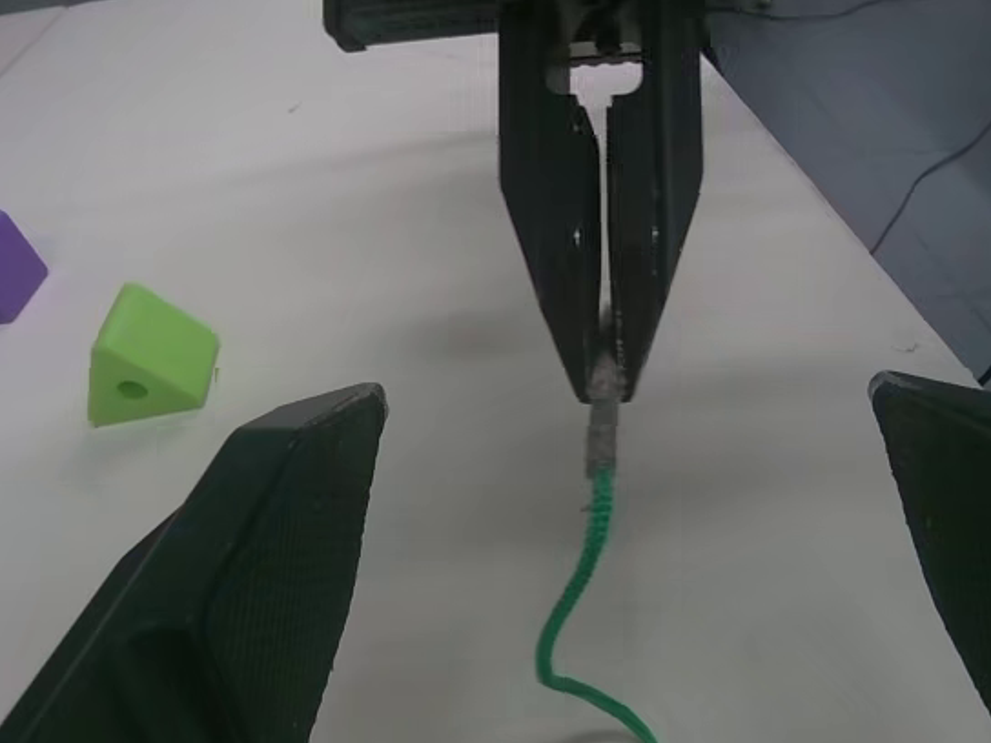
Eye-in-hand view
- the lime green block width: 35 millimetres
